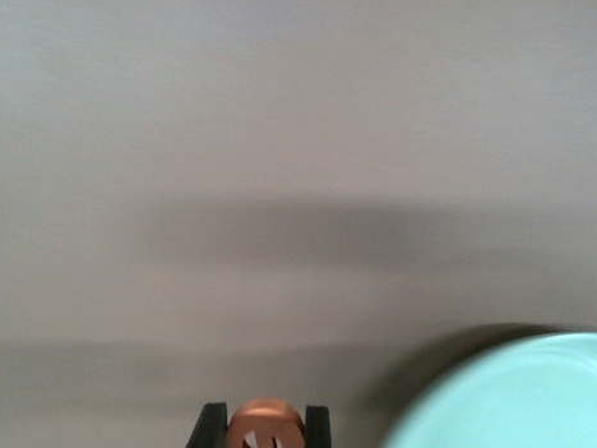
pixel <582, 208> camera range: 25.3 cm
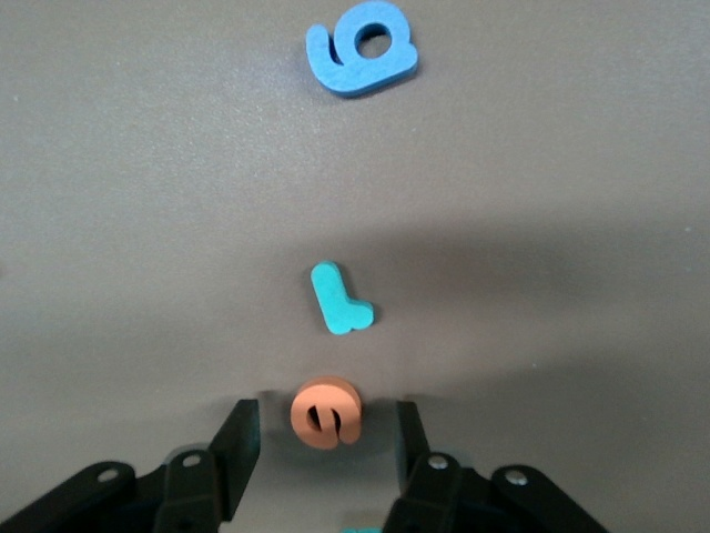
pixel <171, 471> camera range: 11.1 cm
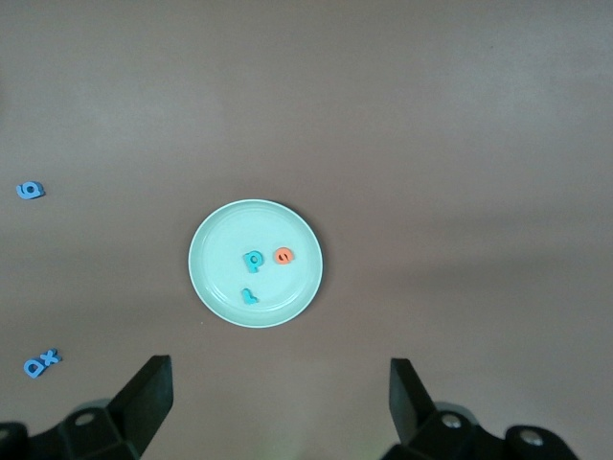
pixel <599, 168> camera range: 53.1 cm
